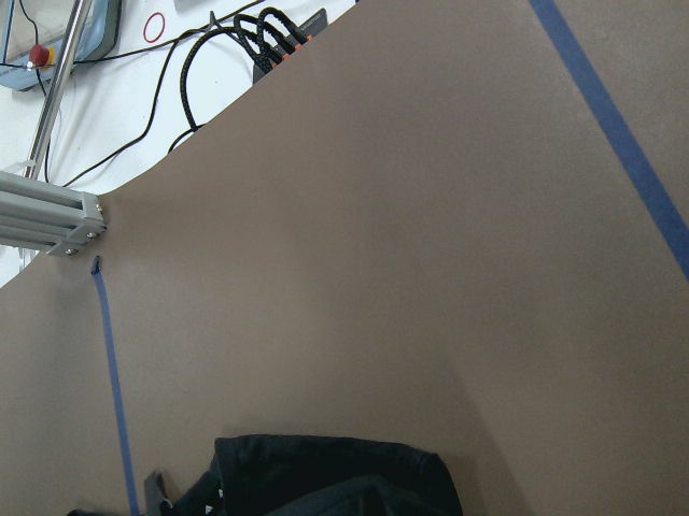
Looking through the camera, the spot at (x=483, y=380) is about 25 cm away.
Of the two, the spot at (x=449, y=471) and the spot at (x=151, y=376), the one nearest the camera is the spot at (x=449, y=471).
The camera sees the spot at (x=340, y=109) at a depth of 33 cm.
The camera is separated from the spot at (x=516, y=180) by 26 cm.
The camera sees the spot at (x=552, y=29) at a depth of 26 cm.
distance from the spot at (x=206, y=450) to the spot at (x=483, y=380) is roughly 20 cm
